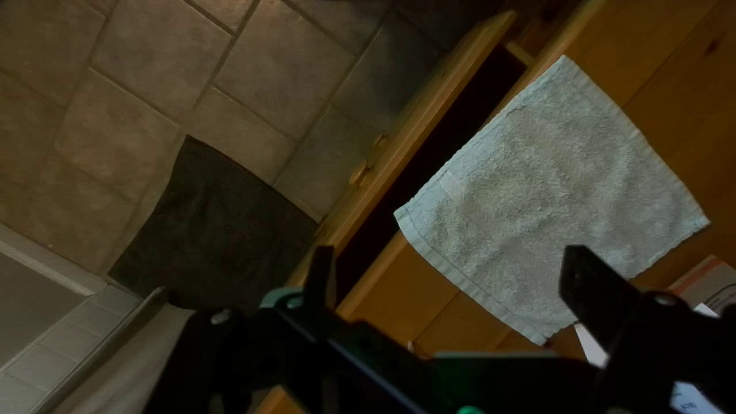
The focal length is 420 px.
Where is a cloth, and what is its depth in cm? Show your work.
Position in the image: (558, 180)
Edges: (463, 290), (641, 134)
Span in pixels = √((641 − 463)² + (290 − 134)²) = 237 px
Actual span ≈ 23.1 cm
Distance from the camera = focal length × actual span / span in pixels = 420 × 23.1 / 237 = 40.9 cm
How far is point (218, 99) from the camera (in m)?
1.27
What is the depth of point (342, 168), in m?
1.32
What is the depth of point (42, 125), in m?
1.30
